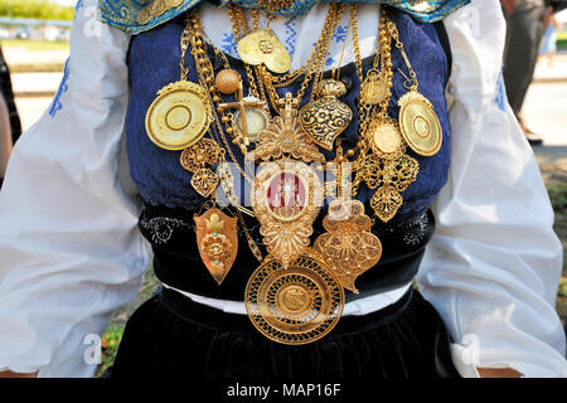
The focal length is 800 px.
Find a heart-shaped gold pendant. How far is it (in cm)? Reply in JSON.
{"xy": [265, 51], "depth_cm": 86.1}
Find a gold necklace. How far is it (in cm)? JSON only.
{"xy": [347, 224], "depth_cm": 85.5}
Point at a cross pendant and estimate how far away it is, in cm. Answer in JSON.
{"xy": [242, 110], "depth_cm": 84.9}
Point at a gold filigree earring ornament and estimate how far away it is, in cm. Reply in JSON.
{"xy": [286, 187], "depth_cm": 84.3}
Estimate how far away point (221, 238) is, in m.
0.851
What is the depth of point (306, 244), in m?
0.852
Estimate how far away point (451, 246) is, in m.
0.970
